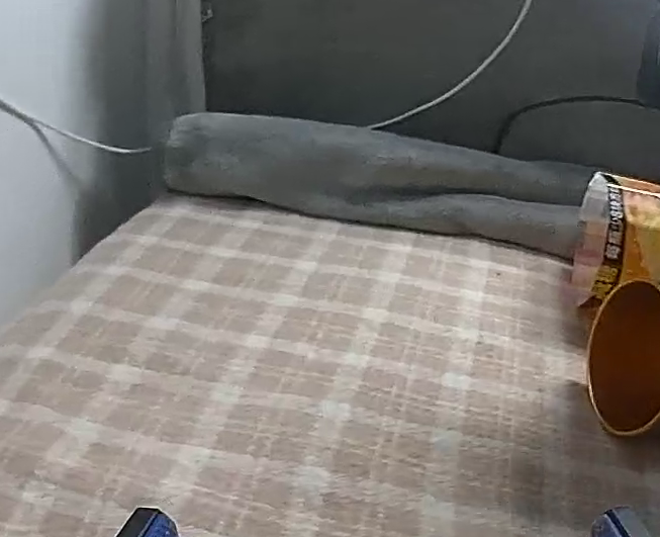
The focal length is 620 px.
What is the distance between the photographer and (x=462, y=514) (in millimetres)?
215

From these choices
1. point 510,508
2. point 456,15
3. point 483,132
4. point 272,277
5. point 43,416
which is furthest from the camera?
point 483,132

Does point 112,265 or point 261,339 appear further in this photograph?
point 112,265

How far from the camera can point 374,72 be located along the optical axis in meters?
0.427

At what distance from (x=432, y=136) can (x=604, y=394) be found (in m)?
0.234

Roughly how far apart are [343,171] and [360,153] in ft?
0.054

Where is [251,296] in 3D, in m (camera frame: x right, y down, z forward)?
(-0.042, 0.015, 0.331)

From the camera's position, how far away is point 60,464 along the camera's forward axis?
221 millimetres

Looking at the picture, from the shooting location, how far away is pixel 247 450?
236 millimetres

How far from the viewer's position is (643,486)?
0.229 metres

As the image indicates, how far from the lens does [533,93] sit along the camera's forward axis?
0.402 m

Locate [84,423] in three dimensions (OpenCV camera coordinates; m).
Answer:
(-0.104, 0.062, 0.242)

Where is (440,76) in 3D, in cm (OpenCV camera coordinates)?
(7.4, -13.5, 41.5)

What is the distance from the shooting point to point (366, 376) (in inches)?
11.04

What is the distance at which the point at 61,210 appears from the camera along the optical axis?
41.1 centimetres

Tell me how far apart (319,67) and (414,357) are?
0.240 meters

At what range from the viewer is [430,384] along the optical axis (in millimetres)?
279

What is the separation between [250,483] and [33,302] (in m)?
0.176

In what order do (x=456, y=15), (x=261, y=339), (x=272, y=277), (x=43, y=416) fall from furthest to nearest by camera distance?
(x=456, y=15), (x=272, y=277), (x=261, y=339), (x=43, y=416)

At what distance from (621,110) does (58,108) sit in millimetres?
378

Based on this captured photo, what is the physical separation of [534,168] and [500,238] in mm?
55

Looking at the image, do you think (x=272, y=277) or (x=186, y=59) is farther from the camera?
(x=186, y=59)

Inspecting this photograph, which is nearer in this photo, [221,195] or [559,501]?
[559,501]
